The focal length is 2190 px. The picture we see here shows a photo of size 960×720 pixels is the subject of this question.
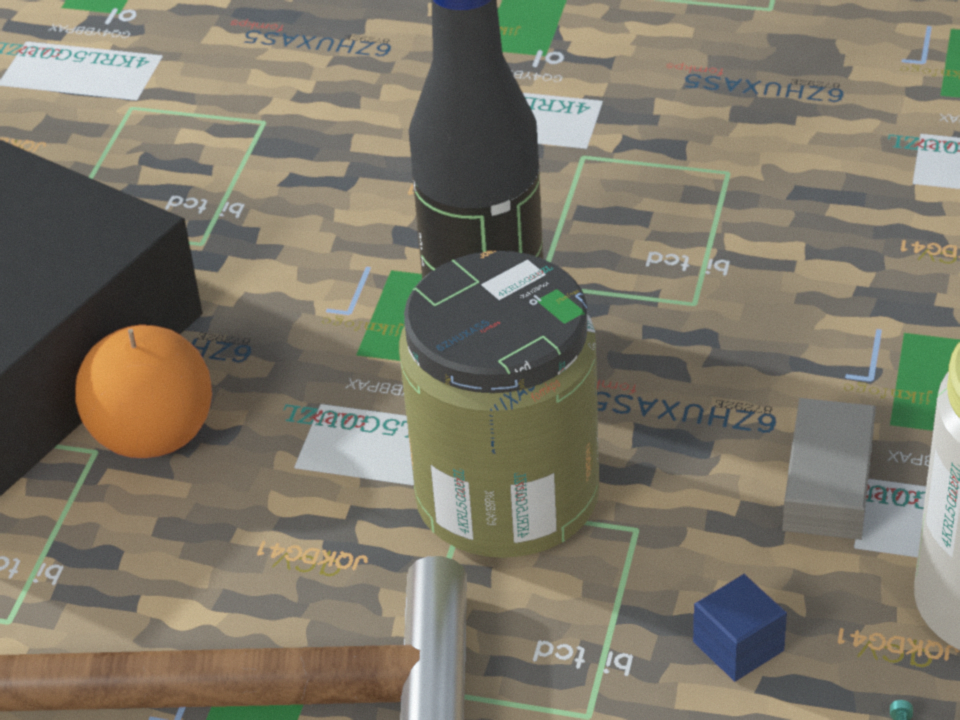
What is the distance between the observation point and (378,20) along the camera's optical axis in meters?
1.325

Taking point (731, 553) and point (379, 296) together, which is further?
point (379, 296)

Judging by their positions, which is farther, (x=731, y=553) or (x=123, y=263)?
(x=123, y=263)

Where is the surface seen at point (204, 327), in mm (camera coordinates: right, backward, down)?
(-142, -1131, -17)

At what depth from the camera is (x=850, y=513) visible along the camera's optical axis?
38.96 inches

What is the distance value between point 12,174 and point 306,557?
271mm

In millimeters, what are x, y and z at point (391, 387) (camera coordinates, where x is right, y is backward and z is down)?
(-44, -1091, 14)

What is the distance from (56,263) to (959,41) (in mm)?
547

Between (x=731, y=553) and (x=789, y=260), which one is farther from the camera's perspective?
(x=789, y=260)

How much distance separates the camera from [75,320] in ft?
3.440

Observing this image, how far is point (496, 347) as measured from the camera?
0.932 meters

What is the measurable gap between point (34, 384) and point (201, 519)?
0.337 ft

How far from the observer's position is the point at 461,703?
36.37 inches

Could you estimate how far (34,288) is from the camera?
1.059 m

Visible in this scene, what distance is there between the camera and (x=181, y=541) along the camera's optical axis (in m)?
1.023

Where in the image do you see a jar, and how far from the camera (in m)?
(501, 403), 0.933 m

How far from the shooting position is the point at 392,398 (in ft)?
3.561

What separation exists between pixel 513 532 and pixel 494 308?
0.107m
